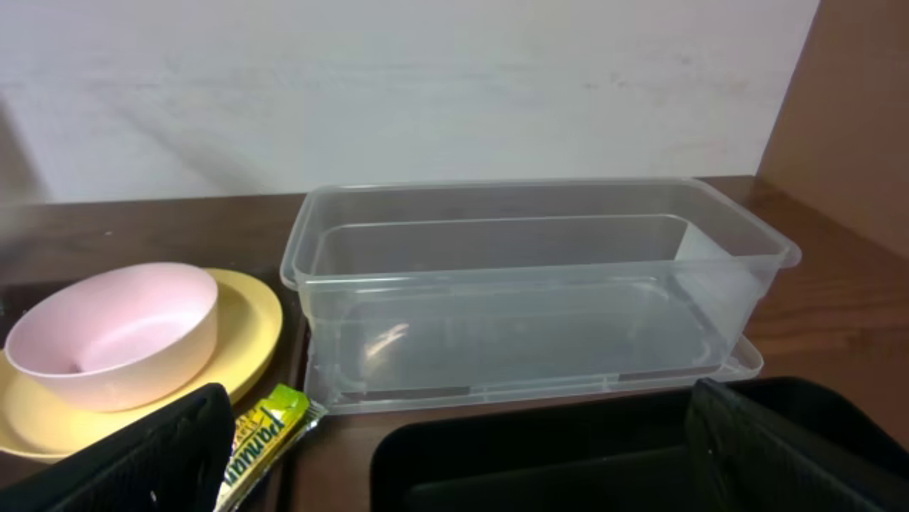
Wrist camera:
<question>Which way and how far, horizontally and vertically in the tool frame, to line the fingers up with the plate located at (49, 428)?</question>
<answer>Shift 240 mm to the left and 137 mm down.</answer>
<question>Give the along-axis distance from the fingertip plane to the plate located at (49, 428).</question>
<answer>Estimated 131 mm.</answer>
